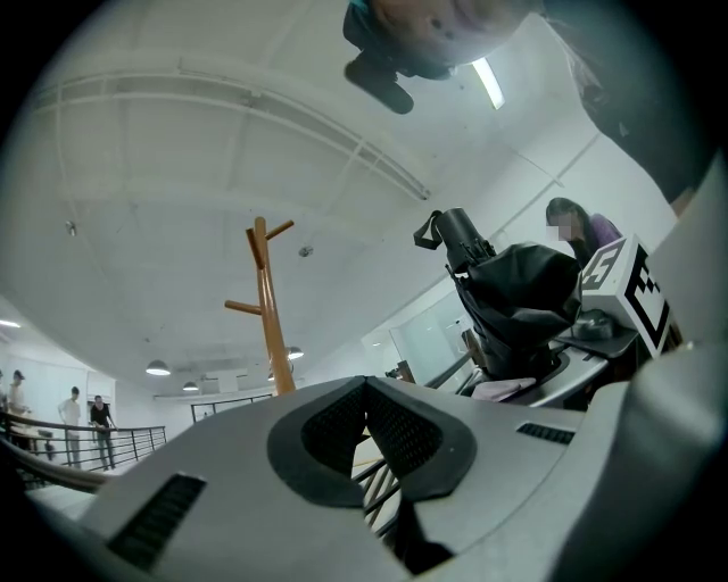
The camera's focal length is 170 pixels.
Prompt: which is deeper point x=213, y=305 or point x=451, y=333
Format: JSON
Response: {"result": "point x=451, y=333"}

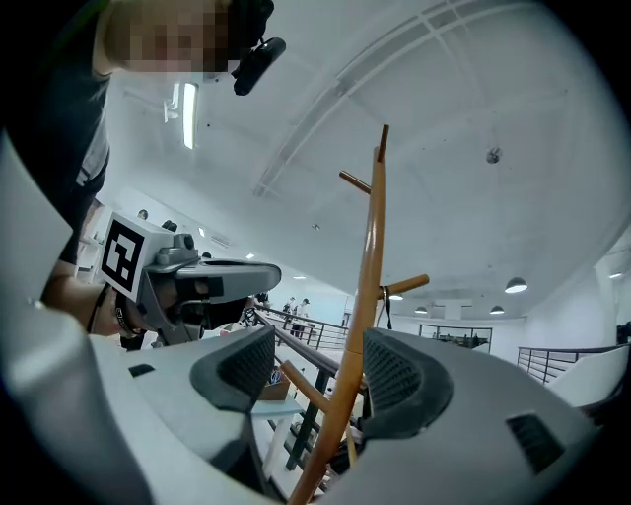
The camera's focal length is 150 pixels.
Prompt: which is deeper point x=210, y=168 or point x=360, y=156
Format: JSON
Response: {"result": "point x=210, y=168"}

